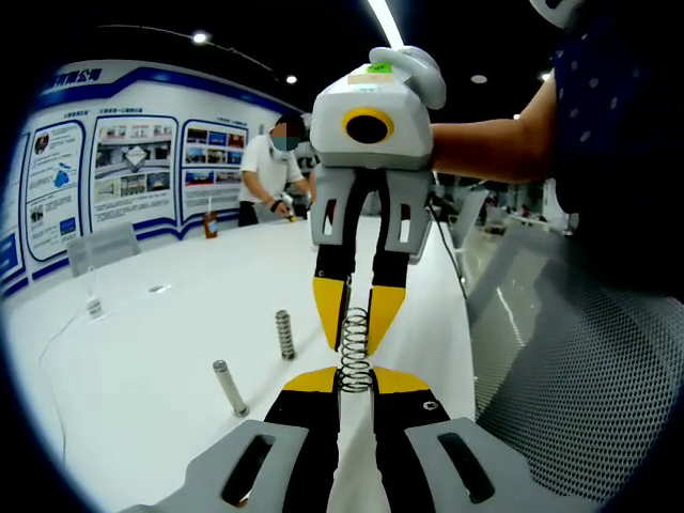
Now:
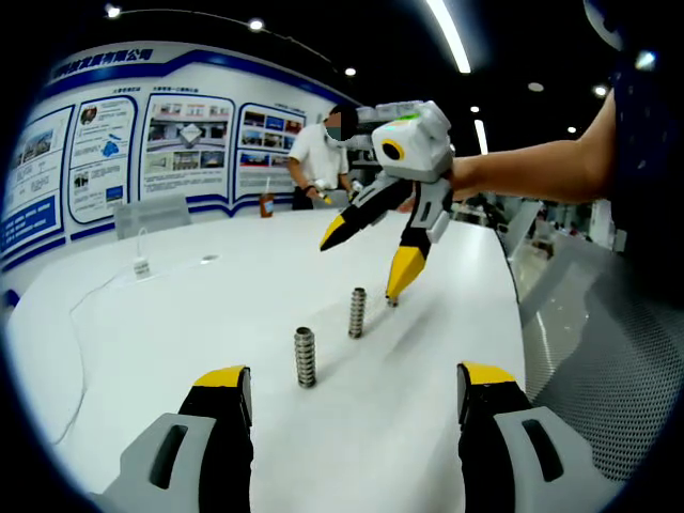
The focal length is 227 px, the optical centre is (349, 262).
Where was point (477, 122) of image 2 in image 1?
hidden
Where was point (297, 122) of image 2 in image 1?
[239, 135]
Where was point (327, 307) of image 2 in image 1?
[263, 329]
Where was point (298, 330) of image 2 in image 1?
[218, 363]
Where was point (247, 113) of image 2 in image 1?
[190, 130]
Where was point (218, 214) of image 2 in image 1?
[168, 238]
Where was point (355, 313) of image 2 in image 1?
[283, 336]
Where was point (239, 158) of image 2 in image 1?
[184, 178]
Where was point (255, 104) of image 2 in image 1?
[198, 120]
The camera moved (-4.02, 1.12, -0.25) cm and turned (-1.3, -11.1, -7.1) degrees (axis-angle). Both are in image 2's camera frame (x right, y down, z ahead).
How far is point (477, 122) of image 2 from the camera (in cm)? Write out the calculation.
Match in image 1: hidden, so can't triangulate
Estimated depth ≈ 334.4 cm
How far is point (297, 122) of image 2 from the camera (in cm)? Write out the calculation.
Match in image 1: (239, 135)
Lens distortion: too large to triangulate
Estimated depth ≈ 239.8 cm
